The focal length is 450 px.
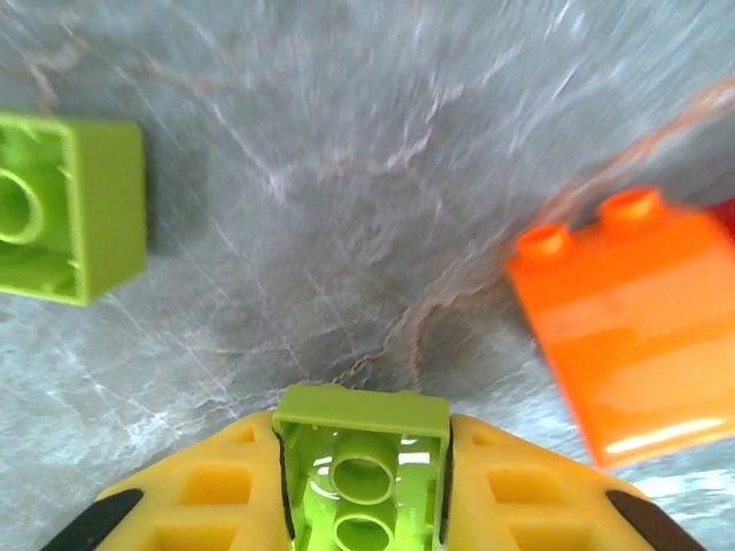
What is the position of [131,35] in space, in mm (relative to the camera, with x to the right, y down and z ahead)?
(-47, -46, 87)

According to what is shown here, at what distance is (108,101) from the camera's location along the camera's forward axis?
0.301ft

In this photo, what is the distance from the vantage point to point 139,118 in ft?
0.302

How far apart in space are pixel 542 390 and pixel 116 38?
0.382ft

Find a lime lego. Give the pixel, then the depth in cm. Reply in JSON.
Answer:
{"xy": [362, 427], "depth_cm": 8.1}

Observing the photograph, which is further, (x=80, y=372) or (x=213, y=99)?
(x=80, y=372)

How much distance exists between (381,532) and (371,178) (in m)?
0.076

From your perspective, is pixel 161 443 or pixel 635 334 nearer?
pixel 635 334

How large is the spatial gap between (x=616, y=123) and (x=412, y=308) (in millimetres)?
54

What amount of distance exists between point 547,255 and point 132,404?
0.107 meters

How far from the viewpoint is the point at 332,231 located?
3.76 inches

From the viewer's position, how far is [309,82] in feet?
0.284

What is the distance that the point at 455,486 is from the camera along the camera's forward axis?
67mm

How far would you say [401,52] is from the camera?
8.3 cm

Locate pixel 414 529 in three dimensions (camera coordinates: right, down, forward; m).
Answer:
(0.009, 0.055, 0.096)

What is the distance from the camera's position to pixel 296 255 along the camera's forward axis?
0.098 metres

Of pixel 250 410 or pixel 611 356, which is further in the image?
pixel 250 410

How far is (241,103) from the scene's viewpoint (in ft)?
0.292
